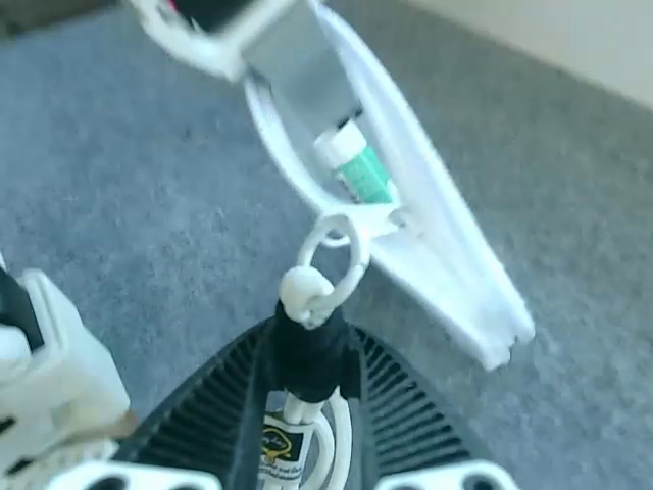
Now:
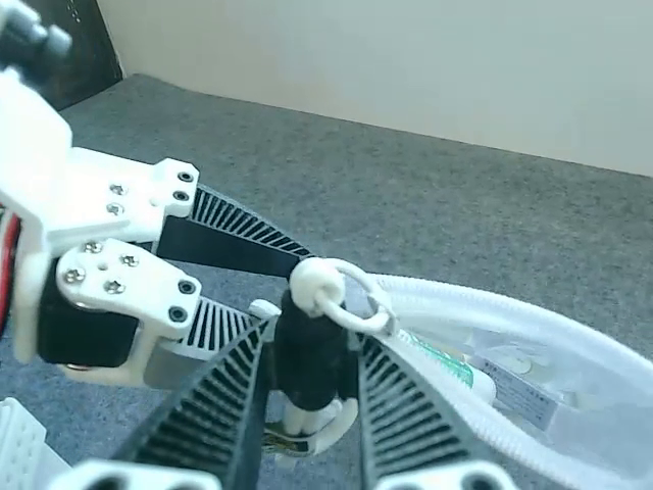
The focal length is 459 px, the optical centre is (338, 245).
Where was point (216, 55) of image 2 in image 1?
out of view
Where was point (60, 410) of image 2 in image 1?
[137, 315]
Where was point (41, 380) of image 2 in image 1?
[127, 273]
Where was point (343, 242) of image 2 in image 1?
[496, 219]
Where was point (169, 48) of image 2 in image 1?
out of view
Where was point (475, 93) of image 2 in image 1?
out of view
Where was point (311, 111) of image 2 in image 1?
[500, 31]
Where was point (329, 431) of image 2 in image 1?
moved
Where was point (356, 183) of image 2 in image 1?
[534, 143]
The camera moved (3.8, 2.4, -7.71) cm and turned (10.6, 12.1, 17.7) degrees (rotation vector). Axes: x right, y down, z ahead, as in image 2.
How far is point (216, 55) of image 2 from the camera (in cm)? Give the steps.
Same point in image 1: out of view, so can't triangulate
Estimated depth ≈ 64.7 cm
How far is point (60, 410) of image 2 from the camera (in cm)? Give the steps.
Same point in image 1: (137, 315)
Lens distortion: small
Without the rotation = (137, 315) rotated by (-10.6, -12.1, -17.7) degrees = (44, 507)
Shift in y = 507 − 410 = 97 px
Pixels from centre = 507 − 245 = 262 px
Depth = (focal length × move down − pixels from centre × move ahead) ÷ shift = (459 × 2.4 − 262 × (-7.71)) ÷ 97 = (1101.6 − (-2020.02)) ÷ 97 = 3121.62 ÷ 97 = 32.2 cm
